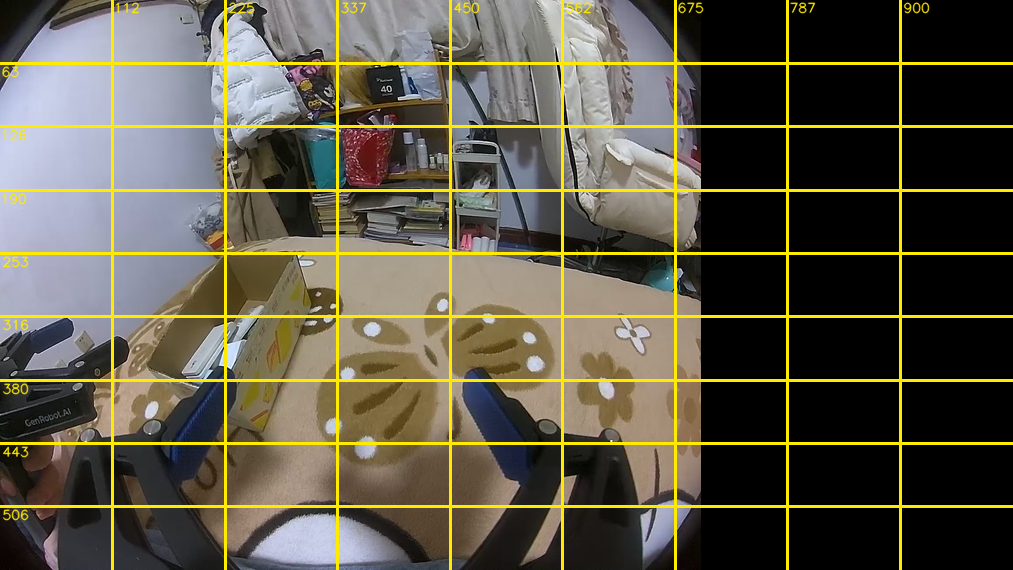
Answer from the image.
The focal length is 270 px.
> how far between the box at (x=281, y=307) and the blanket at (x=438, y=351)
About 0.220 metres apart.
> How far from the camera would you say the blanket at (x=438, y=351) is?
0.348 metres, roughly.
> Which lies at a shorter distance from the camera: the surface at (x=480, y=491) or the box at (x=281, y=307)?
It looks like the surface at (x=480, y=491) is nearer.
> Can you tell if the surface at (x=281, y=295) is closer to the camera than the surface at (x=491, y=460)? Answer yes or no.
no
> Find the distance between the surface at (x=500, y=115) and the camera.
Roughly 0.826 metres from the viewpoint.
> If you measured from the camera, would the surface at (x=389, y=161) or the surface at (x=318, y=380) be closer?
It looks like the surface at (x=318, y=380) is nearer.
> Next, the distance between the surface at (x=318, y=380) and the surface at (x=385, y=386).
About 0.089 metres, straight-line.
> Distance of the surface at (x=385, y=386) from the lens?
Its depth is about 0.321 metres.
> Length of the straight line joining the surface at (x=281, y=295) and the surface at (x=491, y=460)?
approx 0.323 metres
